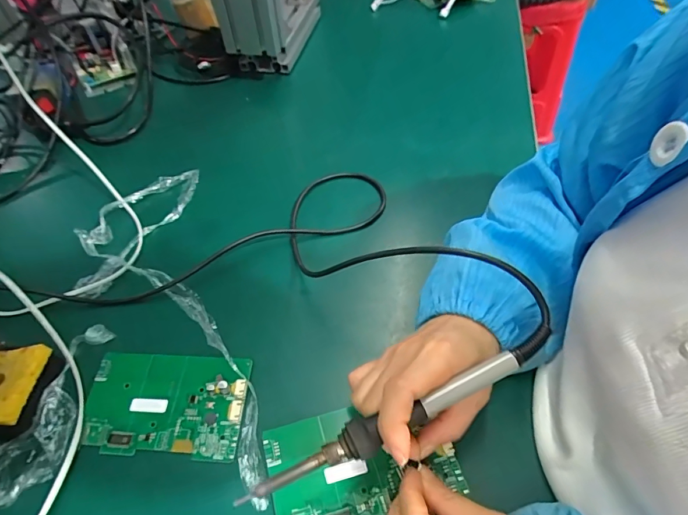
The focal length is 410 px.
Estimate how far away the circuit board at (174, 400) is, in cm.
33.4
